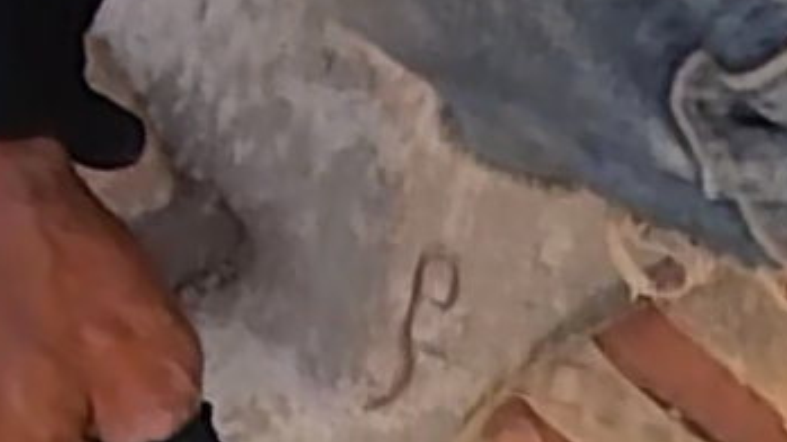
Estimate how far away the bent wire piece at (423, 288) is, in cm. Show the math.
Edge pixels: (440, 247), (381, 410)
Actual size ≈ 6.7 cm
Size in pixels = √((440 − 381)² + (410 − 247)²) = 173 px
Focal length ≈ 1540 px
Distance from the camera = focal length × actual size / size in pixels = 1540 × 6.7 / 173 = 59.6 cm
